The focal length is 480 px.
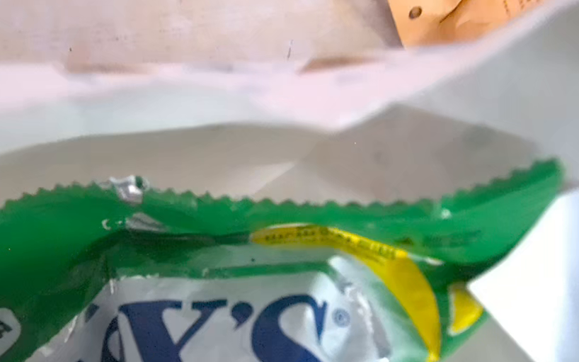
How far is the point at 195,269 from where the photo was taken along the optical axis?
0.248 ft

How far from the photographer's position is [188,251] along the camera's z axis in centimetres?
7.9

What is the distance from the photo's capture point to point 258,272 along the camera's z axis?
0.07 meters

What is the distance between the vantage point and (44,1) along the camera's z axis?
0.950 feet

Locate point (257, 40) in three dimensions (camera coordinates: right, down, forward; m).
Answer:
(-0.025, -0.086, 0.328)

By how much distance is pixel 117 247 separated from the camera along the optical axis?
0.257 ft

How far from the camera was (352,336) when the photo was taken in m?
0.07

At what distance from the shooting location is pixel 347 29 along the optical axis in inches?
13.70

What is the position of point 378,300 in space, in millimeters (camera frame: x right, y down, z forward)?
(13, 18, 79)

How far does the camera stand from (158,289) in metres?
0.07

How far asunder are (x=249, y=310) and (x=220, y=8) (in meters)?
0.28

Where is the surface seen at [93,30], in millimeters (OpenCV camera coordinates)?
(-127, -90, 296)

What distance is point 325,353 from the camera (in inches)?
2.75
